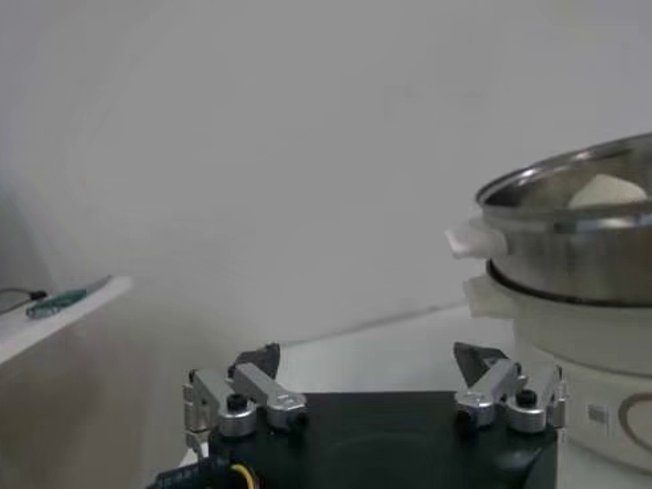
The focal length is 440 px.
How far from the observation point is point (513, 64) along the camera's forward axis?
0.633 metres

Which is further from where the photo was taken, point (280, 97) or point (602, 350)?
point (280, 97)

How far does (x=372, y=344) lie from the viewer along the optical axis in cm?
67.3

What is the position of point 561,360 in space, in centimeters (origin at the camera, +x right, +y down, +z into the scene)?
(19.3, 9.5, 34.7)

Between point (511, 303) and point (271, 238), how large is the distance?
45.2cm

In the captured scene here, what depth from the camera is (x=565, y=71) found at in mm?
624

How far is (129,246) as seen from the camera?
30.64 inches

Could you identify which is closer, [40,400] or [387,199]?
[387,199]

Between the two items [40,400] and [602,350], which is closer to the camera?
[602,350]

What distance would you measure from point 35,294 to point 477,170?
75.6cm

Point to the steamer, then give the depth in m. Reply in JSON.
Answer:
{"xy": [634, 251], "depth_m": 0.267}

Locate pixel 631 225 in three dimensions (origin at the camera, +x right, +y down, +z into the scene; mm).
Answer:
(191, -12, 262)

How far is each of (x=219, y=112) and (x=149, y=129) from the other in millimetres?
124

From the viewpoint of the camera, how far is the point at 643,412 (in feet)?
0.978

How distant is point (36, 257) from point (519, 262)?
82.2 centimetres

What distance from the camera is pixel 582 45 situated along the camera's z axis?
61.2 cm

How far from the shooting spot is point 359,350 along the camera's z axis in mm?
672

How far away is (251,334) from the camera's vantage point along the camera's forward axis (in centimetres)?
78.5
